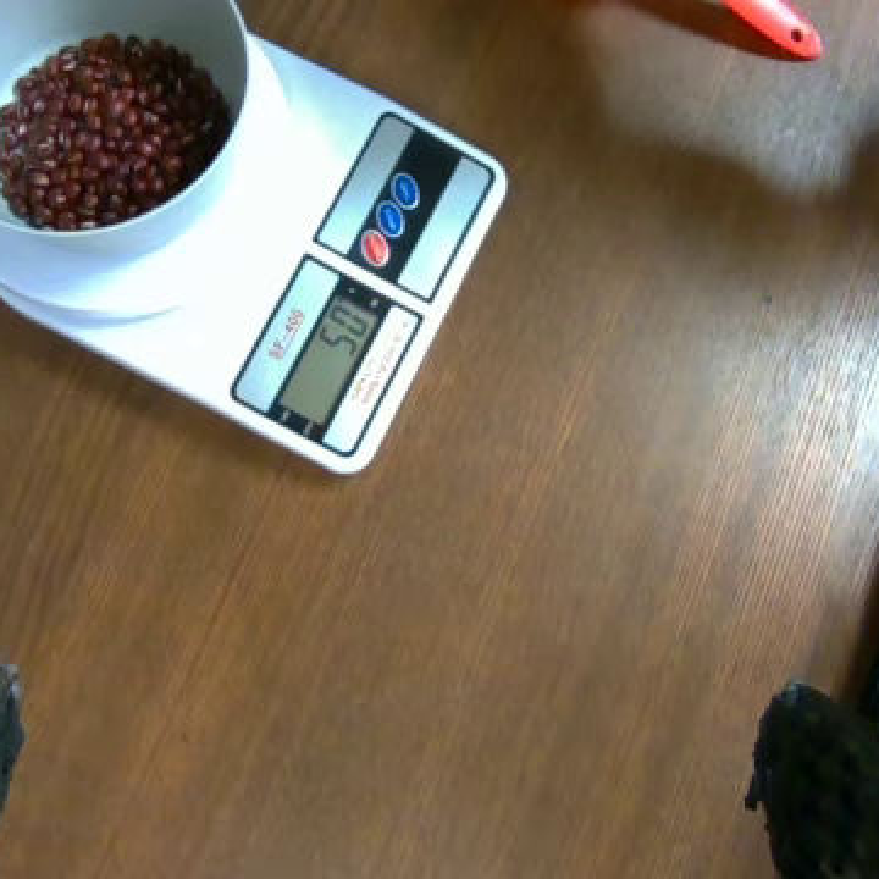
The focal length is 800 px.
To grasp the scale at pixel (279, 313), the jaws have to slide left.
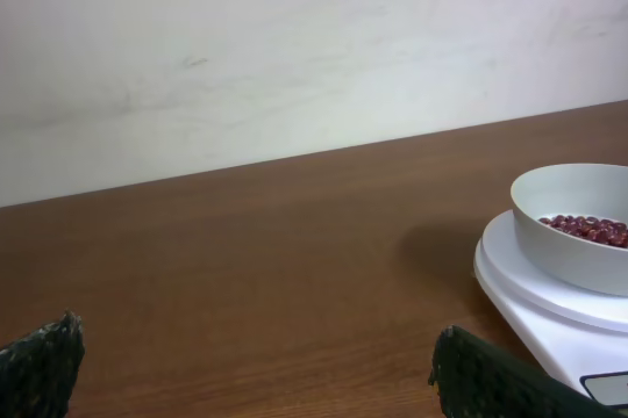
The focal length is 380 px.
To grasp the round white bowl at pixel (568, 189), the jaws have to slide right.
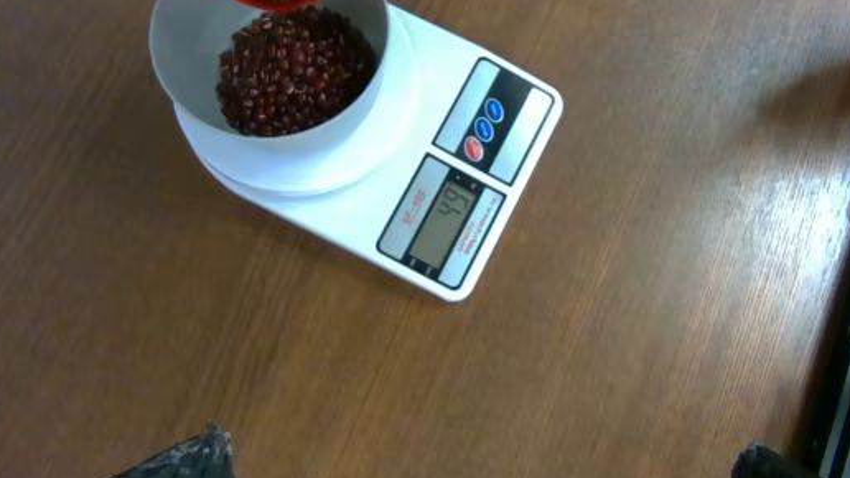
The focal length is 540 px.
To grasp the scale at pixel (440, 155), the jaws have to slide left.
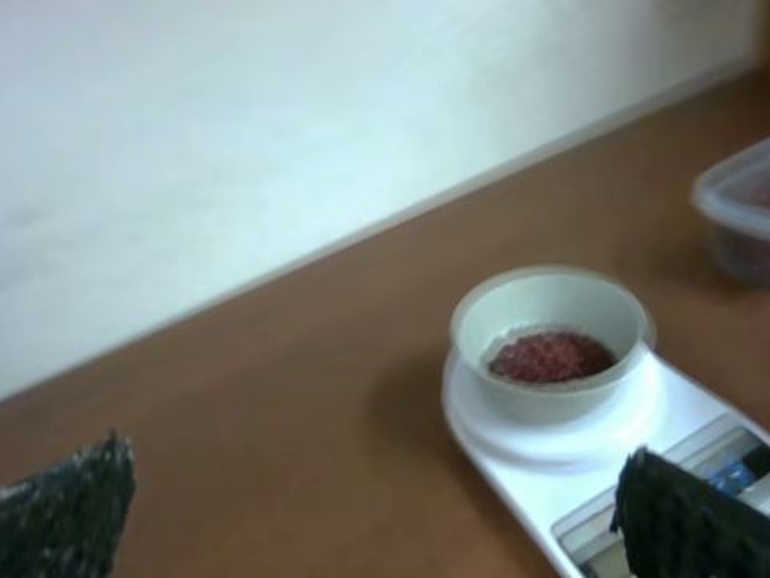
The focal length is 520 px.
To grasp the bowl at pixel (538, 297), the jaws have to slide right.
